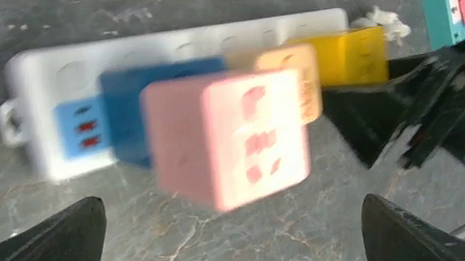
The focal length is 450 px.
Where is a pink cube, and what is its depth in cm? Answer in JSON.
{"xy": [231, 139], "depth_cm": 19.6}
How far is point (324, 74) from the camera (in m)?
0.348
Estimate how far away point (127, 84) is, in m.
0.256
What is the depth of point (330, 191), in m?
0.480
